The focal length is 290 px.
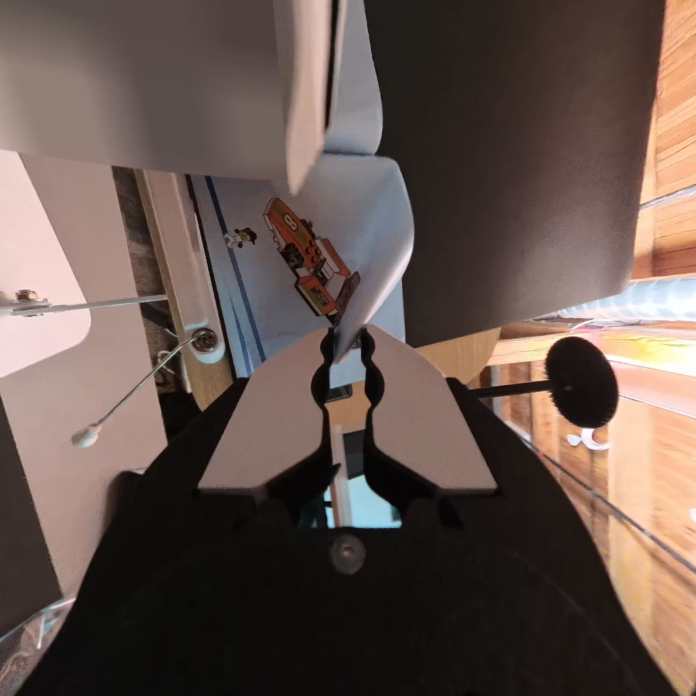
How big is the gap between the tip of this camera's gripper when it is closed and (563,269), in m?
0.246

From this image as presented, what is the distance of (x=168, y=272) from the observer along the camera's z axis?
134 millimetres

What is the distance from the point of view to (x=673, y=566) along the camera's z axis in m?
2.527

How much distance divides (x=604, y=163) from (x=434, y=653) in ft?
1.281

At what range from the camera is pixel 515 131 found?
0.215m

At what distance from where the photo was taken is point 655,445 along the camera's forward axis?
2.575 meters

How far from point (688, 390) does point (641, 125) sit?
7.560ft

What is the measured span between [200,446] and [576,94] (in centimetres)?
36.4

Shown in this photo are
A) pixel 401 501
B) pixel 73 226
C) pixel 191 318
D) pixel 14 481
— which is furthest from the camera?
pixel 73 226

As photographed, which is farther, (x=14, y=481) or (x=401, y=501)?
(x=14, y=481)

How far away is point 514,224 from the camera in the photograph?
23.1cm

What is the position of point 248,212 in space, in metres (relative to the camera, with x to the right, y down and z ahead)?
(-0.048, -0.066, 0.142)

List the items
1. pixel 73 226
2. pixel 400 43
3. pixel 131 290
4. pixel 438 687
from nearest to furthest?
pixel 438 687
pixel 400 43
pixel 73 226
pixel 131 290

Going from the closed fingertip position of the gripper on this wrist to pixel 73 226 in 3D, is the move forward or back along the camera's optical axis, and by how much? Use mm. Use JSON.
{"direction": "forward", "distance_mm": 122}

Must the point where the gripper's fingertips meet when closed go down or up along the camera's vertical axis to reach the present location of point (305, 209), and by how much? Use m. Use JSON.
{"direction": "up", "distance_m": 0.065}

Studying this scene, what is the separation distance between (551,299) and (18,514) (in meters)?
0.452

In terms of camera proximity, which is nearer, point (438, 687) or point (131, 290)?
point (438, 687)

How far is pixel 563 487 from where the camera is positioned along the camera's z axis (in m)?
3.717

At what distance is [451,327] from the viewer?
216 mm

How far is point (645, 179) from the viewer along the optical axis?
2315 mm

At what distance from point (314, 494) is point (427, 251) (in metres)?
0.169

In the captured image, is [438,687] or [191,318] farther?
[191,318]

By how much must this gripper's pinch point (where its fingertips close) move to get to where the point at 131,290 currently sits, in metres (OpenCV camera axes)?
(-0.243, -0.056, 0.183)

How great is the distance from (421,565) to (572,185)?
0.332 meters

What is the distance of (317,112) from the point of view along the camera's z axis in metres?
0.086

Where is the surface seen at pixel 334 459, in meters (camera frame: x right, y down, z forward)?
(-0.078, 0.658, 1.730)

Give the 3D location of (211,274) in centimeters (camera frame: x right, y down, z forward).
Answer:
(-6.5, -3.5, 14.0)
